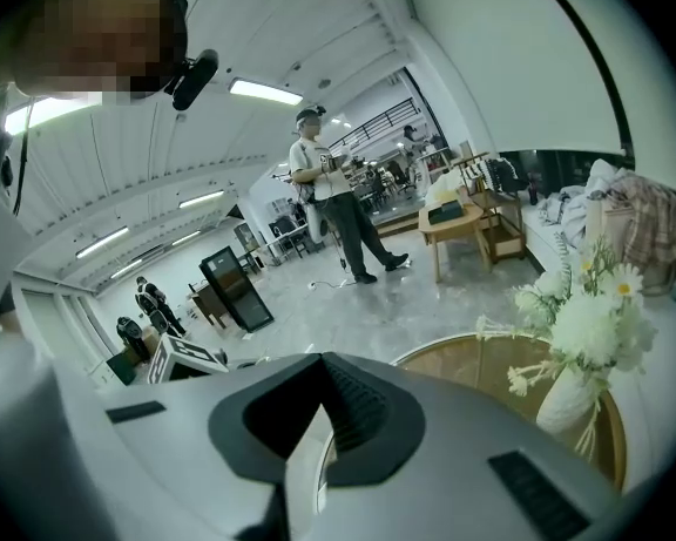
Is it point (265, 330) or point (467, 212) that's farther from the camera? -> Point (265, 330).
What's the distance to point (224, 283) from the camera position (metres)? -> 1.81 metres.
Estimate the distance between the camera and point (258, 335). Answer in metres. -> 1.91 metres.
Please report the distance between the lens and point (181, 254). Answer in metres. -> 4.01 metres.
Give me the range from the camera to point (320, 293). Answer in metres. -> 2.20 metres.
distance camera point (211, 245)
Answer in metres. -> 4.40 metres.
